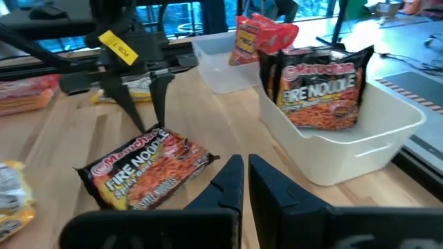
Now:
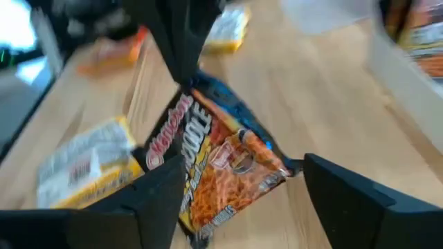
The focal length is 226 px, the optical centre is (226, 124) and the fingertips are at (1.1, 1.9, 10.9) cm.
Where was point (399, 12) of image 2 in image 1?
[272, 80]
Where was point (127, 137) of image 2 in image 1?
[19, 184]
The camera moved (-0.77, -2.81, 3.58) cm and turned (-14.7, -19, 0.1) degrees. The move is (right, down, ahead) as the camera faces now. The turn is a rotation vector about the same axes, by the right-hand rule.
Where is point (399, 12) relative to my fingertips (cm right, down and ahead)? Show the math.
Match in image 1: (272, 80)
Lens distortion: small, but the point shifts too little to triangulate reliably
Estimated depth ≈ 23.6 cm
Right of the camera ≈ 18.4 cm
Down from the camera ≈ -11.9 cm
Offset = (right, down, depth) - fingertips = (18.4, -11.9, 23.6) - (1.1, 1.9, 10.9) = (17.3, -13.8, 12.7) cm
Between the fingers? no
